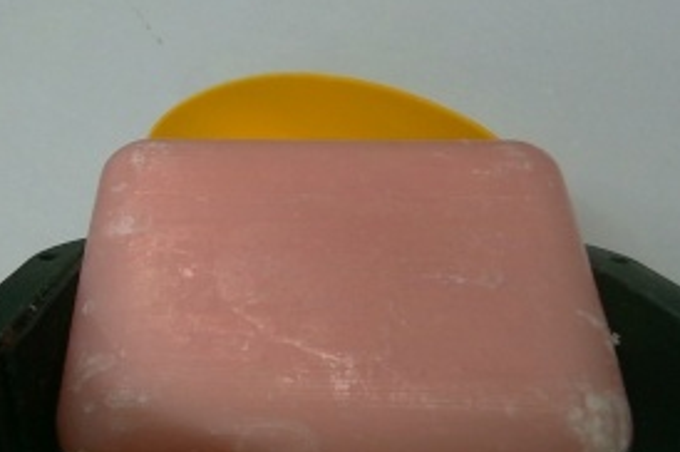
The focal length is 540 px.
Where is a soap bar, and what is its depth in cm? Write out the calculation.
Pixel: (341, 331)
Edges: (75, 312), (601, 312)
Apparent size = 601 - 75 = 526 px
Real size ≈ 6.8 cm
Distance from the camera = focal length * real size / apparent size = 540 * 6.8 / 526 = 7.0 cm
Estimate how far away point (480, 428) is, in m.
0.061
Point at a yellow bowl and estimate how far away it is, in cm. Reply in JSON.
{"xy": [286, 105], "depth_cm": 17.8}
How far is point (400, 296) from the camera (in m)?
0.069
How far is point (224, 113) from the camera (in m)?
0.182
